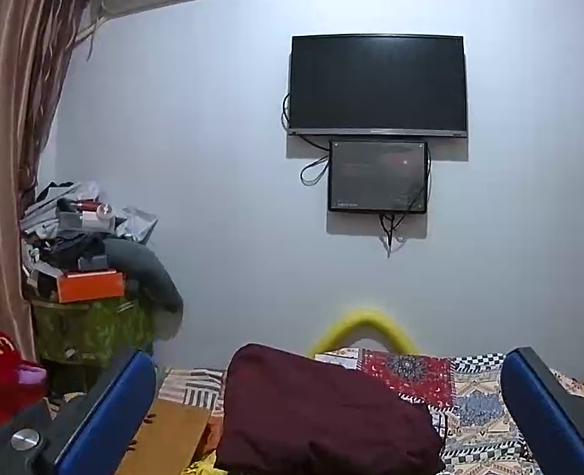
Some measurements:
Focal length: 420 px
[request] Of the cardboard box at (163, 442) and the spot at (98, 281), which is a longer way from the camera?
[reply] spot at (98, 281)
[request] Locate a cluttered green-covered stand and estimate the distance from the camera (metres).
[reply] (89, 324), 1.49 metres
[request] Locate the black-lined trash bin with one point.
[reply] black-lined trash bin not found
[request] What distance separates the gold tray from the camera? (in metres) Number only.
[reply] can't see any gold tray
